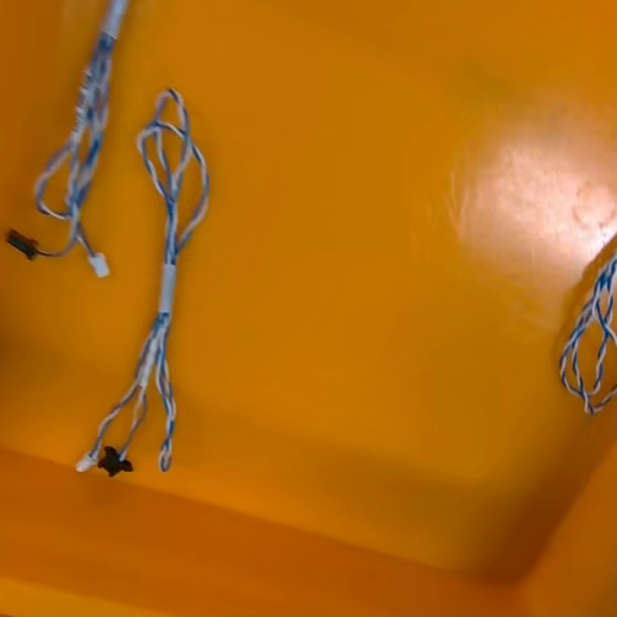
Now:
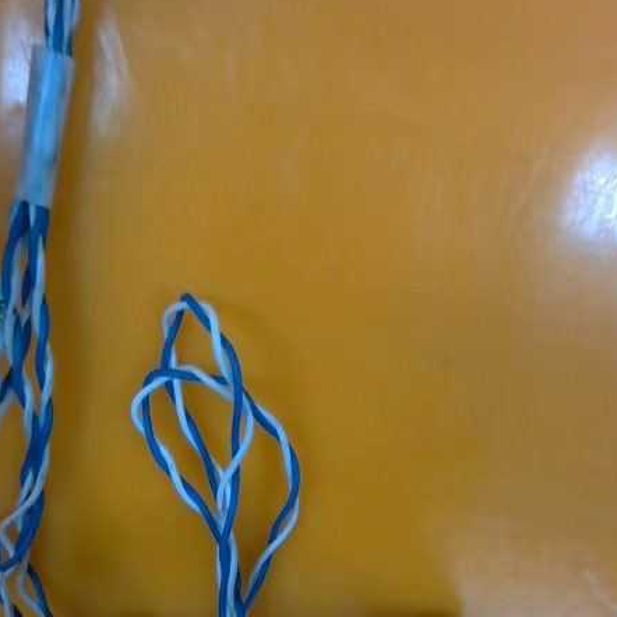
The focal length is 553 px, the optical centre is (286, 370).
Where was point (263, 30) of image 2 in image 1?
out of view
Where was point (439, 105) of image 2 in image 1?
[284, 26]
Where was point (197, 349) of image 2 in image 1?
[171, 115]
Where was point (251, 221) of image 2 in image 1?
[201, 63]
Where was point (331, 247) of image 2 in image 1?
[233, 81]
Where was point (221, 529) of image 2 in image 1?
[171, 206]
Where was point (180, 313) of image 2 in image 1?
[166, 97]
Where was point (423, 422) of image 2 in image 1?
[266, 170]
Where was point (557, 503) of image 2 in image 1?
[322, 220]
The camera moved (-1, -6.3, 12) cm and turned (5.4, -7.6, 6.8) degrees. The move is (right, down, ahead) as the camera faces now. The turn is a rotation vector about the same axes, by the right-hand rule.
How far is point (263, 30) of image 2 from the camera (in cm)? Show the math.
In image 1: out of view, so can't triangulate
Depth by eye ≈ 7.5 cm
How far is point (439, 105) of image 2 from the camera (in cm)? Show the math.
In image 1: (284, 26)
Lens distortion: small
With the camera's turn undone = (284, 26) rotated by (-5.4, 7.6, -6.8) degrees = (320, 92)
Disparity in x = 320 - 439 = -119 px
Pixels from centre = 320 - 286 = 34 px
Depth = (focal length * move right - pixels from centre * move ahead) / disparity = (553 * (-1) - 34 * 12) / (-119) = (-553 - 408) / (-119) = -961 / (-119) = 8.1 cm
